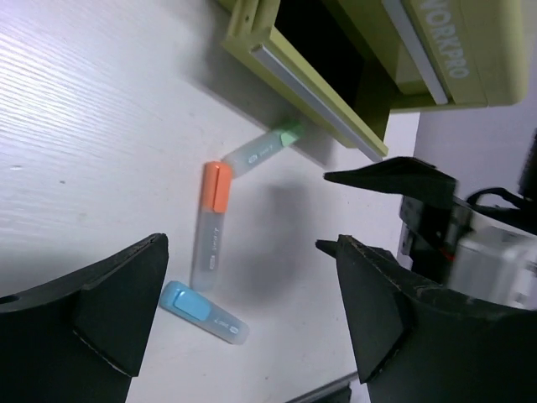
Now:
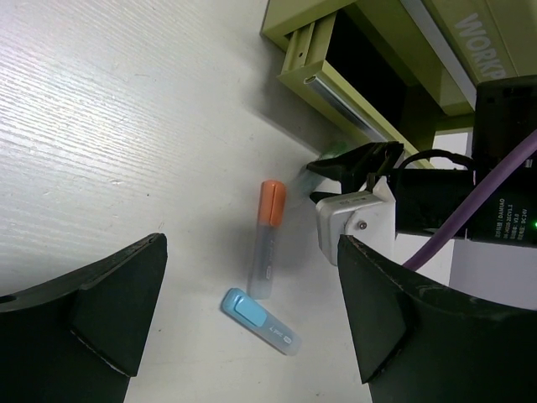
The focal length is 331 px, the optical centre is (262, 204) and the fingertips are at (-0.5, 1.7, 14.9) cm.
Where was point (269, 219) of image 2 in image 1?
[212, 205]
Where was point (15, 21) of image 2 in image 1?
out of view
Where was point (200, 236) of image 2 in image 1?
[131, 226]
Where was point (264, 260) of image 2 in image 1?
[207, 250]
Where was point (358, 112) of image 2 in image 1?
[310, 88]
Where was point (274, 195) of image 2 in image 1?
[219, 178]
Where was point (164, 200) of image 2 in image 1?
[84, 187]
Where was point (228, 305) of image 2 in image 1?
[167, 300]
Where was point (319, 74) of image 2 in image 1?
[266, 42]
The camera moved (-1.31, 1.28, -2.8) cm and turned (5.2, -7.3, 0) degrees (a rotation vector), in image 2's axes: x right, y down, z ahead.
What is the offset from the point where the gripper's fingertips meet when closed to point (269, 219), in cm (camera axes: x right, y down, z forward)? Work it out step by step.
Match in image 1: (212, 205)
Lens distortion: small
With the camera's turn undone = (212, 205) rotated by (-5.2, 7.3, 0) degrees = (254, 235)
Parallax in y = 235 - 219 = 16 px
Pixels from centre = 235 - 204 = 31 px
Depth = (focal length · move down - pixels from centre · move ahead) / parallax = (331 · 1.28 - 31 · (-2.8)) / 16 = (423.68 - (-86.8)) / 16 = 510.48 / 16 = 31.9 cm
Right of the camera = (x - centre x) · depth / focal length = (269 - 262) · 31.9 / 331 = 0.7 cm
Down from the camera = (y - centre y) · depth / focal length = (219 - 204) · 31.9 / 331 = 1.4 cm
From the fingertips = (right, down, depth) - fingertips = (0.7, 1.4, 31.9) - (-0.5, 1.7, 14.9) = (1.2, -0.3, 17.0) cm
Between the fingers? no
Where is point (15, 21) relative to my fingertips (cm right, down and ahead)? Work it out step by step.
Match in image 1: out of view, so can't triangulate
Depth by eye ≈ 19.8 cm
Right of the camera ≈ -15.0 cm
Down from the camera ≈ -11.1 cm
From the fingertips = (right, down, depth) - fingertips = (-15.0, -11.1, 19.8) - (-0.5, 1.7, 14.9) = (-14.5, -12.8, 4.9) cm
Between the fingers? no
